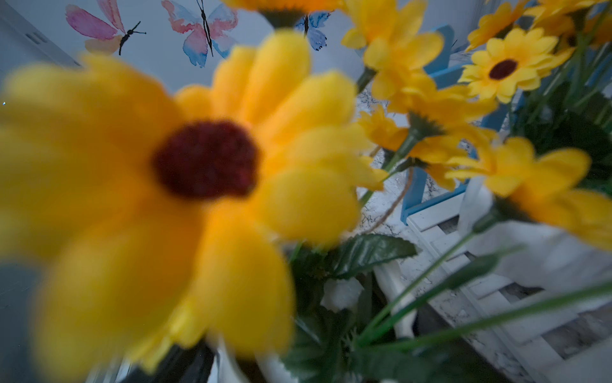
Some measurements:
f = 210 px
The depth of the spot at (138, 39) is 42 centimeters.
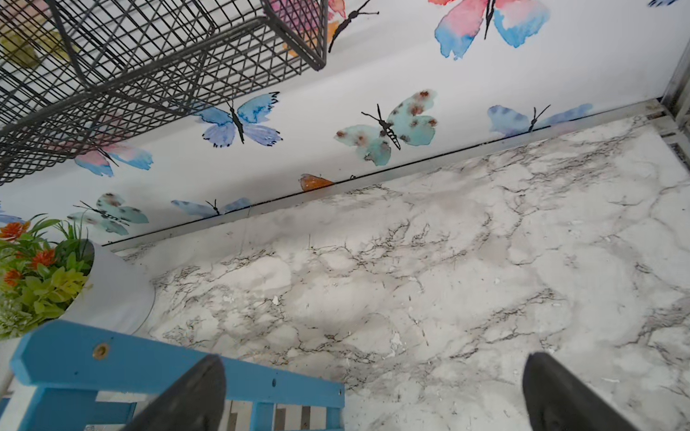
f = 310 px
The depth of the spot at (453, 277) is 37 centimeters.
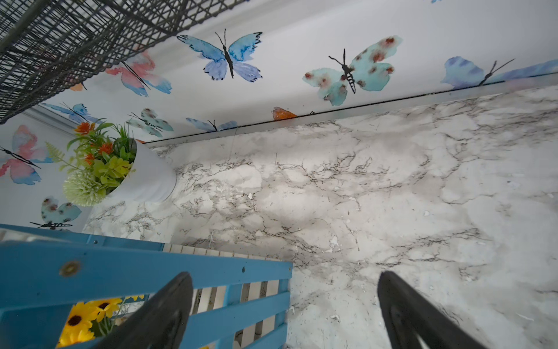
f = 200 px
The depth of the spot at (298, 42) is 29 centimeters.
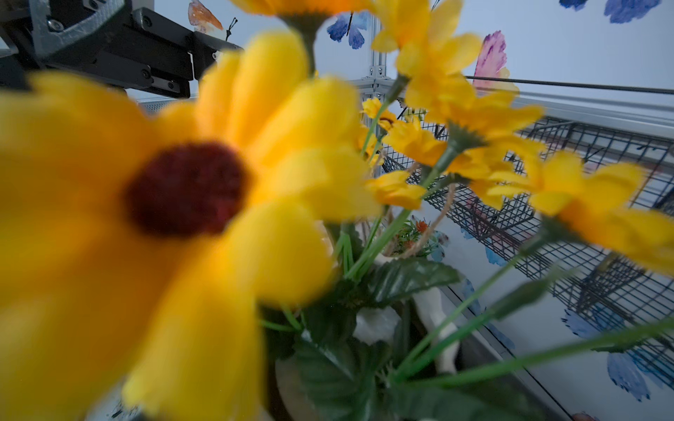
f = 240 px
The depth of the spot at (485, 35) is 39 centimeters.
